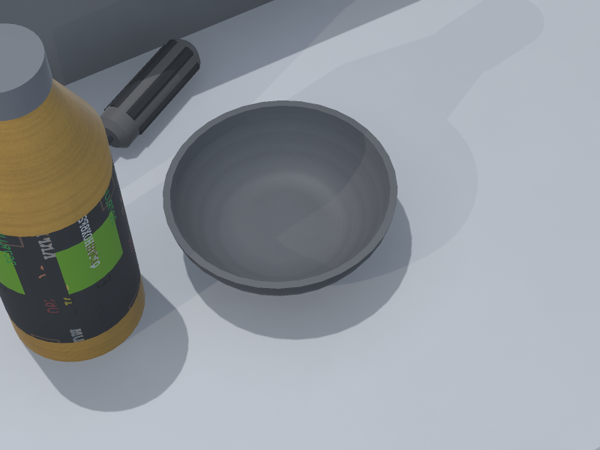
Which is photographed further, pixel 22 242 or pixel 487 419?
pixel 487 419

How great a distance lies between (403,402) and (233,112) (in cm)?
14.3

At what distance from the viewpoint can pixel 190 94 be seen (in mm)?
578

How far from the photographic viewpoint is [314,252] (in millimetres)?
520

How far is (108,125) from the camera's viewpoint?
546 mm

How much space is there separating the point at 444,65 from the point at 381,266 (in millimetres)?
116

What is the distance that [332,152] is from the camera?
21.18 inches

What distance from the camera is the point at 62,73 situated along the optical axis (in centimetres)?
57.7

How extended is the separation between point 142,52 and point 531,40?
18.3 centimetres

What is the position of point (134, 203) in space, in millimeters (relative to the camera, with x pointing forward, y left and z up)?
(542, 71, 9)

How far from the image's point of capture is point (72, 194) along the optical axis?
0.42 meters

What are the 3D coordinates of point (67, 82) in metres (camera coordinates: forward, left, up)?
(0.582, 0.108, 0.066)

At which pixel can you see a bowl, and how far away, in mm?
(280, 197), 537 mm

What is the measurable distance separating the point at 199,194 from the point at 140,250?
34mm

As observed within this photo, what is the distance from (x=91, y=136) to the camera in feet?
1.39

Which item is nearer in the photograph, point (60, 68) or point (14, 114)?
point (14, 114)

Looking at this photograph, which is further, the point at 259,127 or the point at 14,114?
the point at 259,127

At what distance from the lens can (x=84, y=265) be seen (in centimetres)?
45.0
